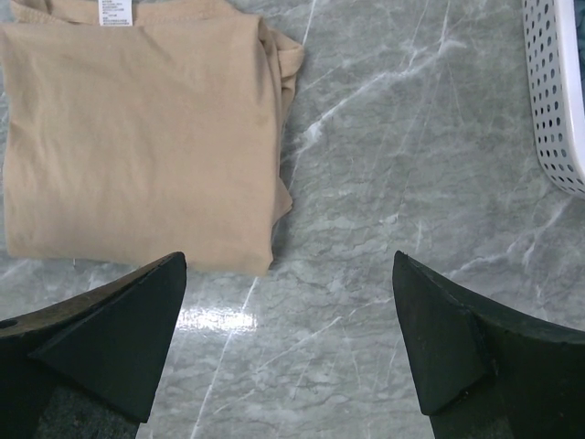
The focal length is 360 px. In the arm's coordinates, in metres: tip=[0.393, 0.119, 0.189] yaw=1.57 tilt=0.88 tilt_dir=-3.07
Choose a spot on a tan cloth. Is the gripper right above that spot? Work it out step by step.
Tan cloth: pixel (143, 151)
Spot straight below the gripper: (313, 237)
Gap right in the picture ≈ -0.148 m
Gap up in the picture ≈ 0.076 m
Picture right, in the arm's axes = (cos(yaw), sin(yaw)) = (cos(1.57), sin(1.57)) = (0.001, 1.000)
Picture up, in the arm's axes = (-sin(yaw), cos(yaw)) = (-1.000, 0.001)
Move = gap right × picture right + gap up × picture up = -0.148 × (0.001, 1.000) + 0.076 × (-1.000, 0.001) = (-0.076, -0.148) m
Goal = tip + move = (0.393, 0.119) + (-0.076, -0.148) = (0.317, -0.029) m
Distance to move = √((-0.076)² + (-0.148)²) = 0.166 m
Lined up (within 0.02 m)? 0.166 ≥ 0.02, so no
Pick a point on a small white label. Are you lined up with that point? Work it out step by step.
Small white label: pixel (114, 13)
Spot straight below the gripper: (313, 237)
Gap right in the picture ≈ -0.181 m
Gap up in the picture ≈ 0.205 m
Picture right, in the arm's axes = (cos(yaw), sin(yaw)) = (cos(1.57), sin(1.57)) = (0.001, 1.000)
Picture up, in the arm's axes = (-sin(yaw), cos(yaw)) = (-1.000, 0.001)
Move = gap right × picture right + gap up × picture up = -0.181 × (0.001, 1.000) + 0.205 × (-1.000, 0.001) = (-0.205, -0.181) m
Goal = tip + move = (0.393, 0.119) + (-0.205, -0.181) = (0.188, -0.062) m
Distance to move = √((-0.205)² + (-0.181)²) = 0.273 m
Lined up (within 0.02 m)? 0.273 ≥ 0.02, so no
